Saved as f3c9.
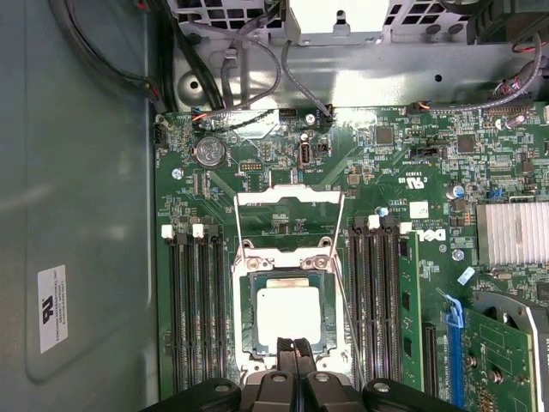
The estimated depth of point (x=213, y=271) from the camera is 23.5 centimeters.
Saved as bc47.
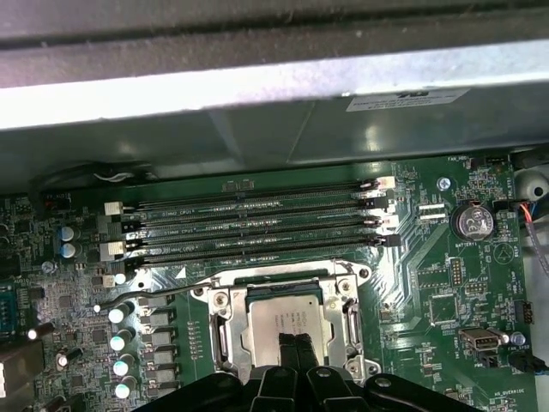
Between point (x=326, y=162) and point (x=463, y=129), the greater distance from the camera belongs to point (x=326, y=162).
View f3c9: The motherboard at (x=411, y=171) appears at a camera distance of 23.9 centimeters.
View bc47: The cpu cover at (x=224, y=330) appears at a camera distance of 18.6 centimeters.
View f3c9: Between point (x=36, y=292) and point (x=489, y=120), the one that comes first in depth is point (x=36, y=292).
